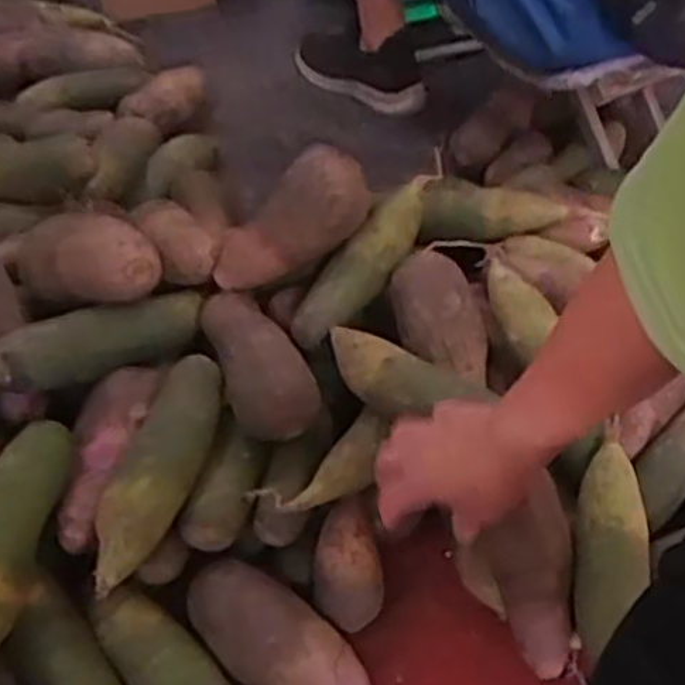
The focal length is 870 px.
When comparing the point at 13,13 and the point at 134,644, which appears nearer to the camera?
the point at 134,644

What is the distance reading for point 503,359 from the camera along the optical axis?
2.596 feet

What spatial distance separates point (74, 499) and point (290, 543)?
6.59 inches

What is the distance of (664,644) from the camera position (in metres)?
0.344

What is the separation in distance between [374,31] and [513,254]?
24.90 inches

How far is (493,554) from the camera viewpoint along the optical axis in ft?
2.214

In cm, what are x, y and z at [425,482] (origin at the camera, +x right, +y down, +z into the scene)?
(5.5, 9.2, 56.0)

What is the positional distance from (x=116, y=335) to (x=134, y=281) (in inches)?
2.21

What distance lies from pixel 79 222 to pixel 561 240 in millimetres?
445

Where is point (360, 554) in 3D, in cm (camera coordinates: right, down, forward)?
(1.6, 17.5, 70.2)

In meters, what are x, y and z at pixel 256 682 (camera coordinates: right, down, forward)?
(-0.066, 0.266, 0.666)

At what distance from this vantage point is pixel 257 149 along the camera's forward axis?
1331 mm

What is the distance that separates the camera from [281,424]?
0.710 meters

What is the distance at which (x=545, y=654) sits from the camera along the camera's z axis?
2.163 ft

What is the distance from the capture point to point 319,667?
647 mm

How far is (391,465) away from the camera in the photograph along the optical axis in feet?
1.992

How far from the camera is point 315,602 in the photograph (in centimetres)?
70.1

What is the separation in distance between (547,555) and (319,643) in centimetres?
19.3

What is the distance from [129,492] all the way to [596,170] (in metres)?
0.747
